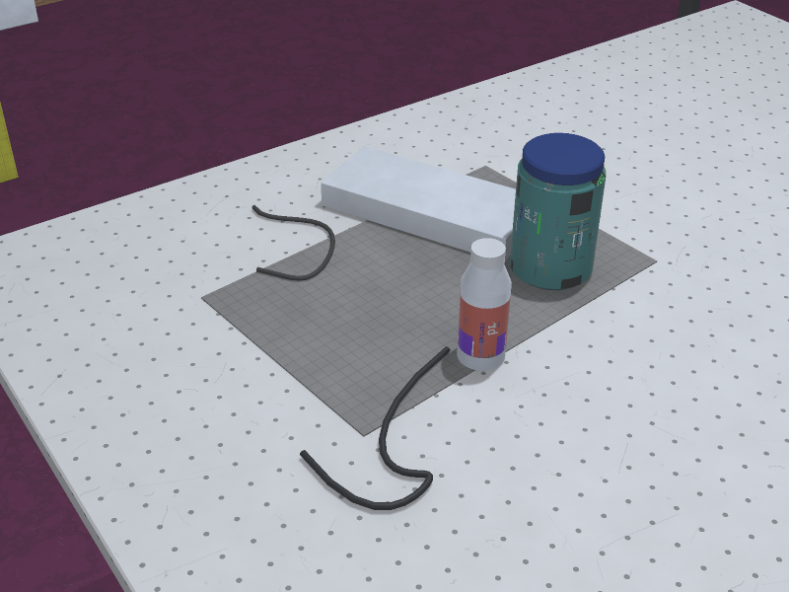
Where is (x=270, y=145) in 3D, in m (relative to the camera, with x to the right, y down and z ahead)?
(-0.358, -0.435, 3.147)

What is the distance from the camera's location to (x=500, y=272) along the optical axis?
95.1cm

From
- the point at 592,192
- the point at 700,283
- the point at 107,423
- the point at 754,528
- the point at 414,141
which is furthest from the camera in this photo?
the point at 414,141

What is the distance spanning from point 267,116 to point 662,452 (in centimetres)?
252.8

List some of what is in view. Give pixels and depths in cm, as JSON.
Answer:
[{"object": "bottle", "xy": [484, 307], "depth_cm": 95.9}]

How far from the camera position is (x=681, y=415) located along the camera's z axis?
96.0 cm

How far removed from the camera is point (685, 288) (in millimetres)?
1108

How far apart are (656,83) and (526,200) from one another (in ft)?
1.701

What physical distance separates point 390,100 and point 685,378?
8.157 feet

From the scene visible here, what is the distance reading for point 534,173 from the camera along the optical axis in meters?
1.033

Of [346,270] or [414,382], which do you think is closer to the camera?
[414,382]

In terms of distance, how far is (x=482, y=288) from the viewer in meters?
0.951

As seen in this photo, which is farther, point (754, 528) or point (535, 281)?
point (535, 281)

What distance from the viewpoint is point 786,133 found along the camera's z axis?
136.6cm

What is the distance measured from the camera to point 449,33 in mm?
3773

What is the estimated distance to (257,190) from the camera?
125.4cm

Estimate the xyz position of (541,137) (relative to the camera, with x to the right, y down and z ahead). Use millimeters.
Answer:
(145, -155, 1069)

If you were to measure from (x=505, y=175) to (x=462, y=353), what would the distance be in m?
0.347
